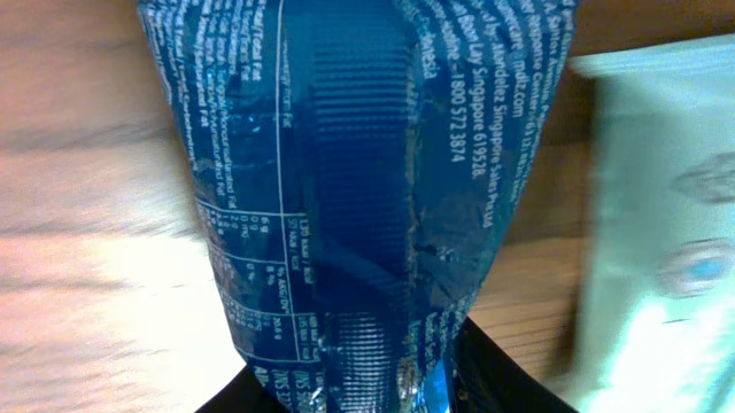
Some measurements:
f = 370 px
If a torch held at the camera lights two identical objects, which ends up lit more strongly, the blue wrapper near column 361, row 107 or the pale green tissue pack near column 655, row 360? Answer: the blue wrapper
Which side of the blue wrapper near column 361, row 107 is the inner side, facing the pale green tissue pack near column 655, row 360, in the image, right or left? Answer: right
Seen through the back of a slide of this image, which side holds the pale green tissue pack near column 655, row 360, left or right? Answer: left
